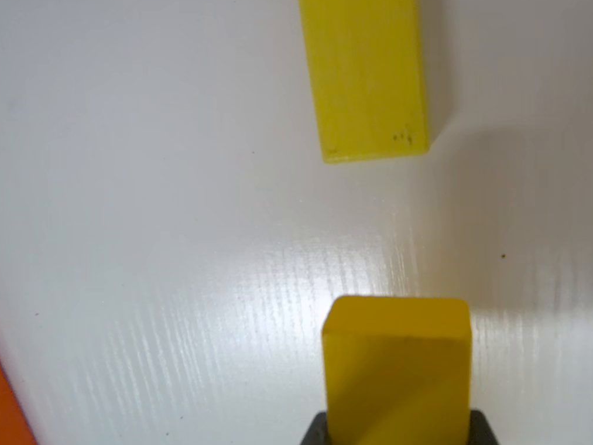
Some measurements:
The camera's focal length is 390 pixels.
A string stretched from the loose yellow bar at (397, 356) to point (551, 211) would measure 69 mm.
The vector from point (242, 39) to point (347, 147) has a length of 47 mm.
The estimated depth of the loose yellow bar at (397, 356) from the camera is 77 mm.
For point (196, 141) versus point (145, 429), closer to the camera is point (196, 141).
